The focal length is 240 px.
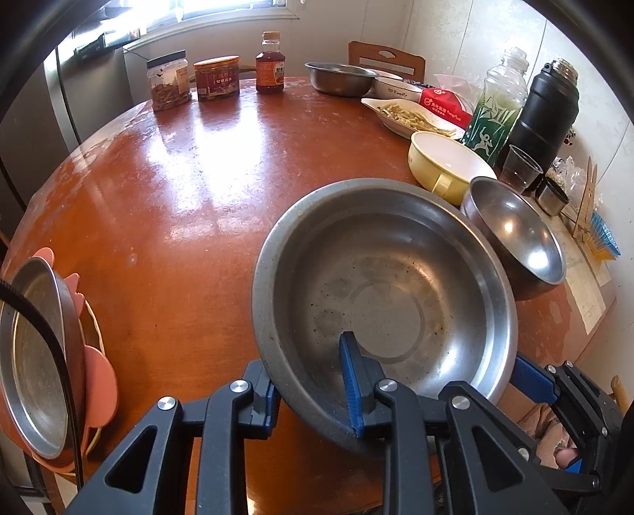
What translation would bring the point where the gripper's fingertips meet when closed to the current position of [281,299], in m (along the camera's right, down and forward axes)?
(-0.014, -0.025, -0.024)

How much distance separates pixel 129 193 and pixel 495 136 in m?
0.490

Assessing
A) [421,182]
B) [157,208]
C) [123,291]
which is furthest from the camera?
[421,182]

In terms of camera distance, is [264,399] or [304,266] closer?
[264,399]

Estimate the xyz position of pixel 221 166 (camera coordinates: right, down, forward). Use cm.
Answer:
(-10.4, -12.4, 23.9)

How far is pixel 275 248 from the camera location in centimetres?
10.9

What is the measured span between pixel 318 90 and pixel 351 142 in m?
0.291

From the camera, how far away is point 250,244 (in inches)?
7.20

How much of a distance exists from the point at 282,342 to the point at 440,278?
114 millimetres

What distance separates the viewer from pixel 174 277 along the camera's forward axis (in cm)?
16.2

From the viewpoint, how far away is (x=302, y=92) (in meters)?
0.420

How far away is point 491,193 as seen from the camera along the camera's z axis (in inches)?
6.69

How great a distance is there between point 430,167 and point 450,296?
14.1 centimetres

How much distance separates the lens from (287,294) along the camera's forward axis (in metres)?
0.114

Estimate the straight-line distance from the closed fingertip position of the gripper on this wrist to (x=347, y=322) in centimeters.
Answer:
2.2

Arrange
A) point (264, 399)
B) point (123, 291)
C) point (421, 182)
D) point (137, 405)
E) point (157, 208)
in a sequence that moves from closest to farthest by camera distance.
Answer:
point (264, 399) < point (137, 405) < point (123, 291) < point (157, 208) < point (421, 182)

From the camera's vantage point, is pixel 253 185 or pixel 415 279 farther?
pixel 253 185

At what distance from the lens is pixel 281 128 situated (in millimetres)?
301

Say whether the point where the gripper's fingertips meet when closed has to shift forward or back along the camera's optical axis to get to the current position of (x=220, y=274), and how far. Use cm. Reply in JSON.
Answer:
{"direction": "forward", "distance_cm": 3.6}

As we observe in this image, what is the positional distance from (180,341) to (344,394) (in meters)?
0.107

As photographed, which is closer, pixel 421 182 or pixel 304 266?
pixel 304 266

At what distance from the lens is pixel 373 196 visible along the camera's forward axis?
136 millimetres

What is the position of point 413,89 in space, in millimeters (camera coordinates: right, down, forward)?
(224, -427, 397)

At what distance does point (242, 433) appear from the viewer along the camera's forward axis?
66 mm

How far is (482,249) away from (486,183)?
9.3 cm

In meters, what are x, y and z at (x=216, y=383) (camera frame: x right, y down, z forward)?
(-0.058, 0.064, 0.127)

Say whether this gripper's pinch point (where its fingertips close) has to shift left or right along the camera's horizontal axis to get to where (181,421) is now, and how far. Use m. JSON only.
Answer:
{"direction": "left", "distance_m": 0.045}
